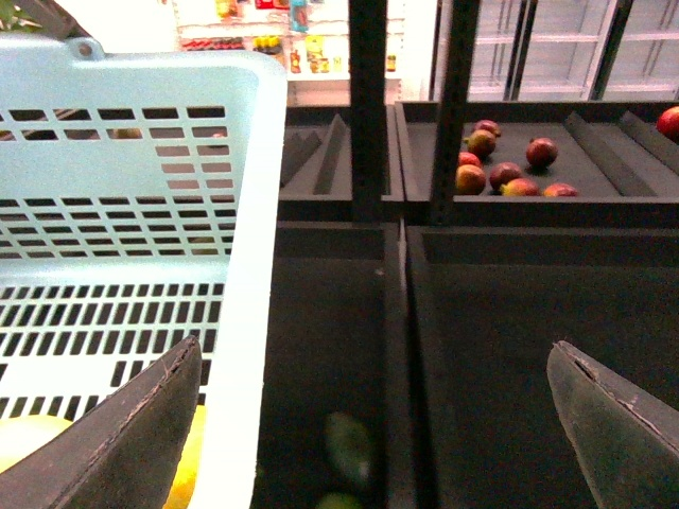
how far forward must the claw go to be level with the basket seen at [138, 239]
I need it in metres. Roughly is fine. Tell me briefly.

About 0.26 metres along the axis.

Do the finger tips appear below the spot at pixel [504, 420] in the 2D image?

No.

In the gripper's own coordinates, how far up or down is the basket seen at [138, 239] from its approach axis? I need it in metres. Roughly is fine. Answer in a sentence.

Move the gripper 0.10 metres down.

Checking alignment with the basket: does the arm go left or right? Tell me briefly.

Left, no doubt.

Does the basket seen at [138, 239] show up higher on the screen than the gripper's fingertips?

Yes.

